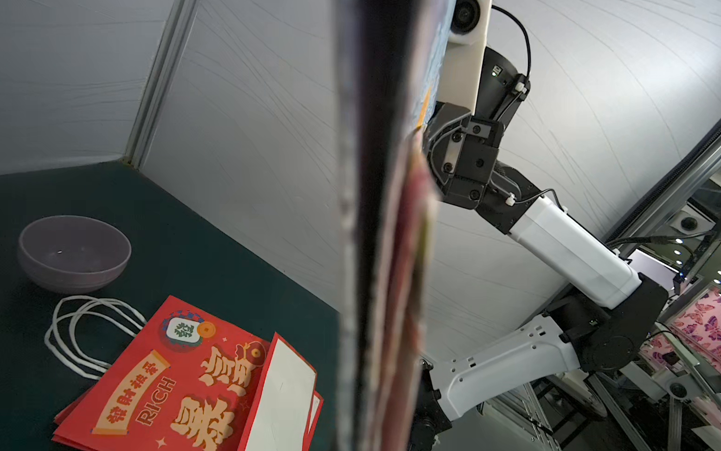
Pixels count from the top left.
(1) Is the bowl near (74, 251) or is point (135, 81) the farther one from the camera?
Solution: Point (135, 81).
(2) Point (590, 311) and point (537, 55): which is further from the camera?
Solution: Point (537, 55).
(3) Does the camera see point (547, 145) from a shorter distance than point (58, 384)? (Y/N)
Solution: N.
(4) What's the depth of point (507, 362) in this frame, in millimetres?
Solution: ~439 mm.
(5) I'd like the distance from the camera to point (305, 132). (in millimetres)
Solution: ~707 mm.
